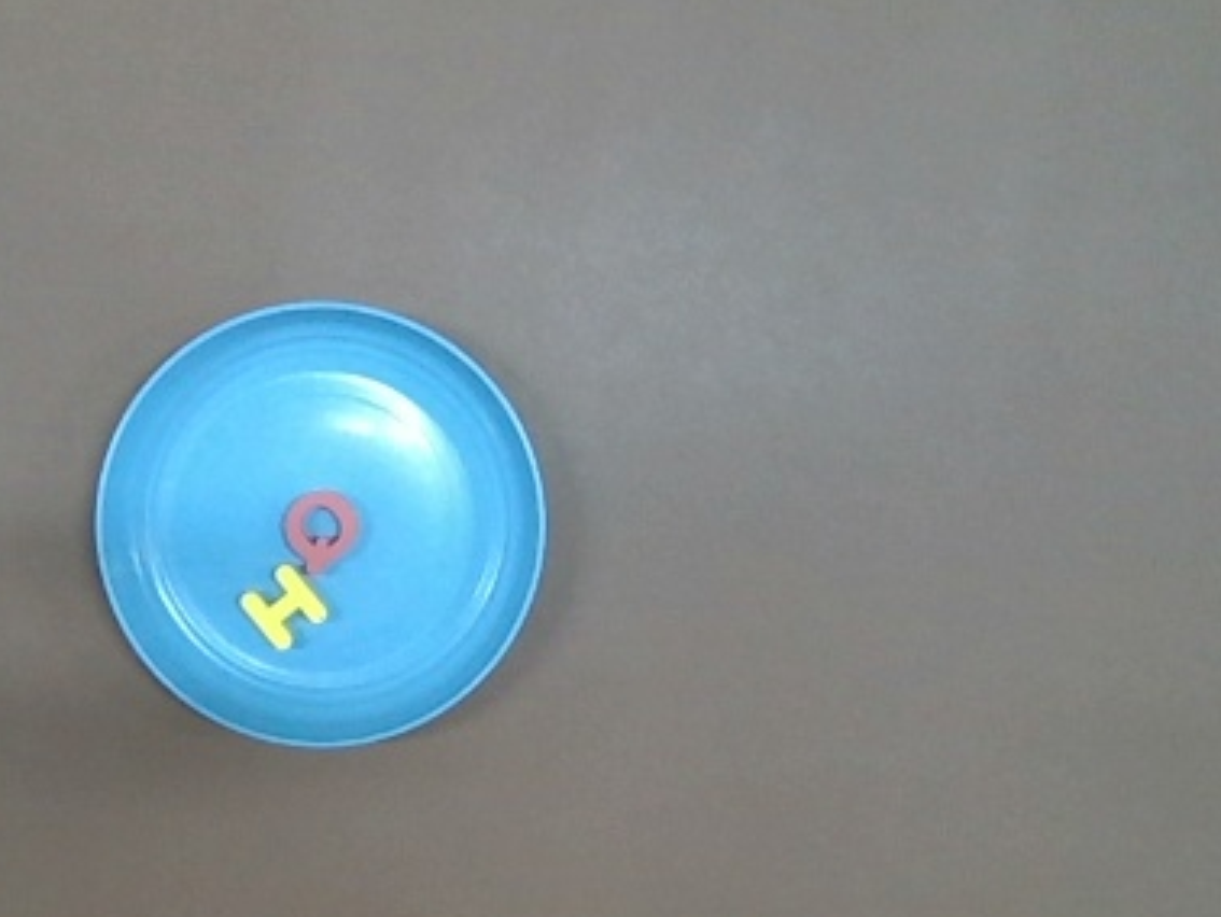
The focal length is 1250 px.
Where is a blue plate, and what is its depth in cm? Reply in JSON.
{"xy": [324, 524], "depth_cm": 56.7}
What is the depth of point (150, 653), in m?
0.556
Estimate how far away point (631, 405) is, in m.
0.571
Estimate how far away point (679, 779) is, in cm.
58.7
